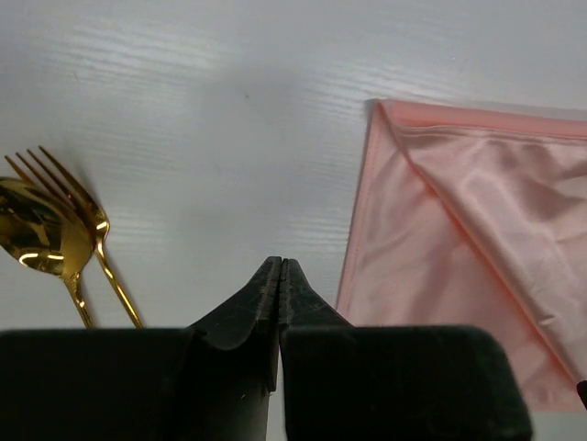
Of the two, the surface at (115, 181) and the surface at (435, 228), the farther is the surface at (435, 228).
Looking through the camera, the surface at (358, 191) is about 22 cm away.
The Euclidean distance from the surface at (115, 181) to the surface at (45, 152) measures 4 cm.
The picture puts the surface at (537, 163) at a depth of 24 cm.
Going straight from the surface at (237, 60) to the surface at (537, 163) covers 20 cm.
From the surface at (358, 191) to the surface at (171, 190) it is 11 cm.
